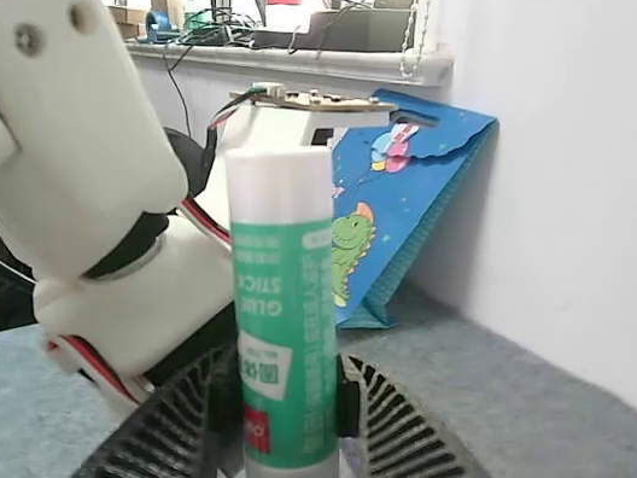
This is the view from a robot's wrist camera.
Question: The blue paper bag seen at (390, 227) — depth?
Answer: That's 53.3 cm.

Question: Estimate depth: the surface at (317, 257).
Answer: About 11.0 cm.

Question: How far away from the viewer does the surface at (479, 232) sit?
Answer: About 55.9 cm from the camera.

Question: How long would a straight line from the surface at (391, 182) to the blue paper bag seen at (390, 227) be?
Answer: Approximately 5.0 cm.

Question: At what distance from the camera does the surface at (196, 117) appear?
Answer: About 107.4 cm.

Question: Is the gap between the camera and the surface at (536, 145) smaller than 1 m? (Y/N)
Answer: Y

